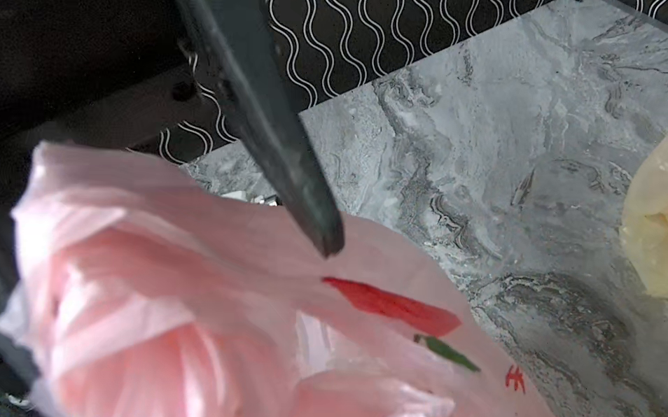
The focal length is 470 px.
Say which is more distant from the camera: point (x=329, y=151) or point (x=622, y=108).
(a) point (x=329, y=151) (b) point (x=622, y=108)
(a)
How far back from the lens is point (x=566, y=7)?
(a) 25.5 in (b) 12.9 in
(a)
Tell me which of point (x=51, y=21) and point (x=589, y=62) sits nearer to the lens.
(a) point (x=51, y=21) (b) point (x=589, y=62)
(a)
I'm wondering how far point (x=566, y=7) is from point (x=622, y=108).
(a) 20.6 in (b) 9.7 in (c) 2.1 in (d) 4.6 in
(b)
